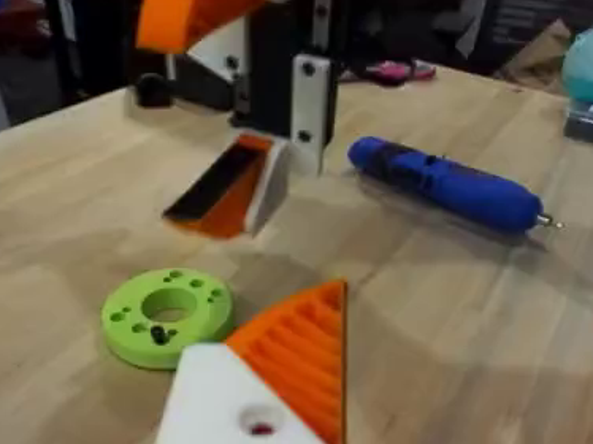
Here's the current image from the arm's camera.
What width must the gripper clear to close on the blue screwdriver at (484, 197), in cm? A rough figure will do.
4 centimeters.
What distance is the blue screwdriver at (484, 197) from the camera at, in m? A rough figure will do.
0.53 meters.
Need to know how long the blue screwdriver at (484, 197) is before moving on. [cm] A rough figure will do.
23 centimeters.
